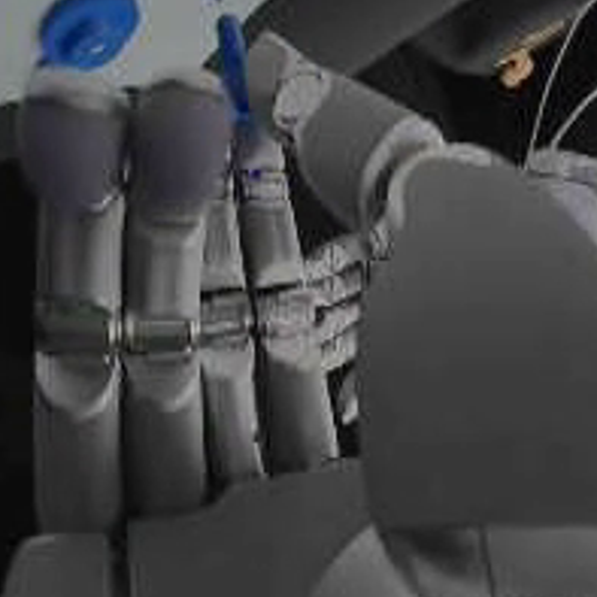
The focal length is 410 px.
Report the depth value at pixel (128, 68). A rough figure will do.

About 29cm.

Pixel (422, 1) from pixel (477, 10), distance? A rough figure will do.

About 83cm.

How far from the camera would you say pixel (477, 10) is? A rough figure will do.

About 109cm.

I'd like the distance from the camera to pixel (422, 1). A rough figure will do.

About 49cm.

